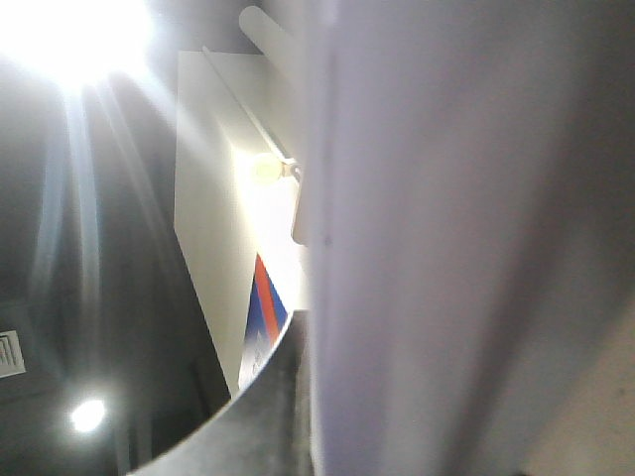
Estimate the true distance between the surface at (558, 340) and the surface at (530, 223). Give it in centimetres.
Roughly 2.0 centimetres in a straight line.
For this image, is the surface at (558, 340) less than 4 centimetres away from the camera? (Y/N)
N.
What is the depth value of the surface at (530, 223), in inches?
Looks like 2.5 inches.
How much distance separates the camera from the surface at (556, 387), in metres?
Close to 0.074 metres.
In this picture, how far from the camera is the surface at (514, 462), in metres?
About 0.125 metres from the camera.
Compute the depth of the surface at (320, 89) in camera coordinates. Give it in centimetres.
Looks like 7.0 centimetres.
